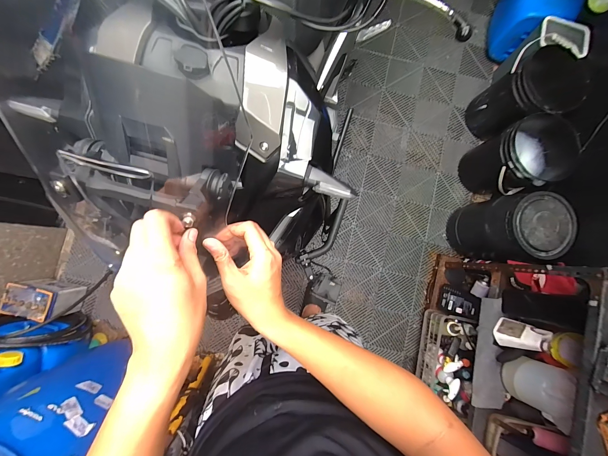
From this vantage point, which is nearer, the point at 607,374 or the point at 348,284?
the point at 607,374

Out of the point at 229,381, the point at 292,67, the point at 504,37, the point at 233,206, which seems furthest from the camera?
the point at 504,37

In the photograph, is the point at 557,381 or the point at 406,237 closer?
the point at 557,381

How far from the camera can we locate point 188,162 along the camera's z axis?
33.2 centimetres

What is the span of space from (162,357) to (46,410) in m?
0.815

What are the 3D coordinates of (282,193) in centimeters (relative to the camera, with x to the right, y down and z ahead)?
(-4.1, -6.5, 49.1)

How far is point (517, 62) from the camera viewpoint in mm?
1116

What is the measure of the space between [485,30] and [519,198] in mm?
1078

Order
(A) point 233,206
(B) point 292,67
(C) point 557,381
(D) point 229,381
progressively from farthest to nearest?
(C) point 557,381 > (D) point 229,381 > (A) point 233,206 > (B) point 292,67

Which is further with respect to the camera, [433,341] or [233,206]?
[433,341]

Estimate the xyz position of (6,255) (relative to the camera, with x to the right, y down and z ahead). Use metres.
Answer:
(-1.264, 0.117, 1.108)

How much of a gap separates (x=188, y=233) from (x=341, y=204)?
0.515 meters

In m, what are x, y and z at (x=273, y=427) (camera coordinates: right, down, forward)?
(-0.039, 0.254, 0.332)

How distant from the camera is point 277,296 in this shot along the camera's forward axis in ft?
1.097

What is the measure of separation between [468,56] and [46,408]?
231.6 cm

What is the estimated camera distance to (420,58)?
1.450 m

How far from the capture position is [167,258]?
0.813ft

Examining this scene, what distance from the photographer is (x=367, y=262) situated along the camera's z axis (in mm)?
1417

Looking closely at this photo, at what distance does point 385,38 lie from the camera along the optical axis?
4.804 feet

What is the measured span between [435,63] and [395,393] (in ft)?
5.778

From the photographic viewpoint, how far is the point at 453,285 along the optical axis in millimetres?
1351

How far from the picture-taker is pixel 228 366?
0.592m

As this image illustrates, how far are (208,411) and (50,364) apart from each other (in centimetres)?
99.5
